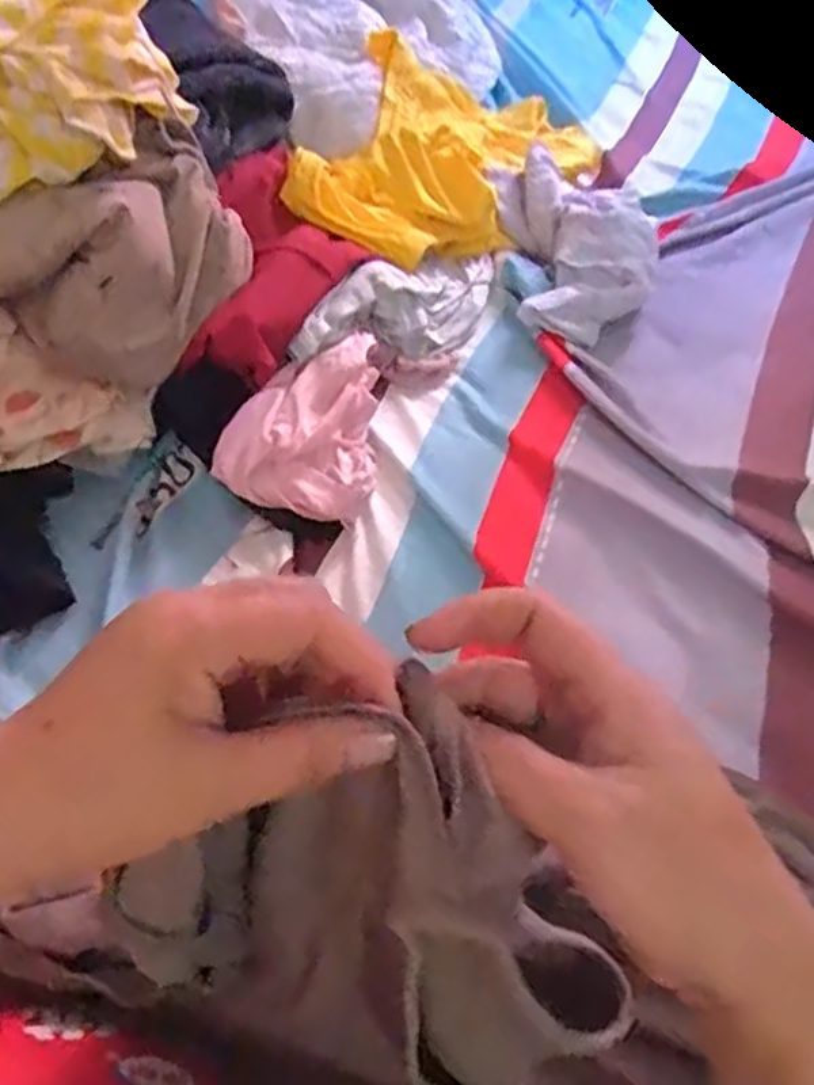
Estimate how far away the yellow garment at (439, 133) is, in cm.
73.9
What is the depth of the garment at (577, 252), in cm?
70.2
